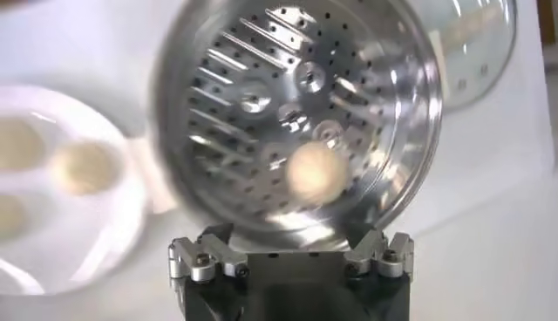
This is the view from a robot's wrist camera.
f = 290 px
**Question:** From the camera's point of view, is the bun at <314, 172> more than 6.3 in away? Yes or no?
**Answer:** Yes

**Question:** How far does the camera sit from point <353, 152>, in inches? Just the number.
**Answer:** 14.6

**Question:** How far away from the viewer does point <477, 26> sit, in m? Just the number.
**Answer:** 0.469

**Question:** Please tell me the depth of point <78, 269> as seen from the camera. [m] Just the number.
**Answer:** 0.469

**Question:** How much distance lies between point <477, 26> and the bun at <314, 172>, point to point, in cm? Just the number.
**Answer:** 39.4

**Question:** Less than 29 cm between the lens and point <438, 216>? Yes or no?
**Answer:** No

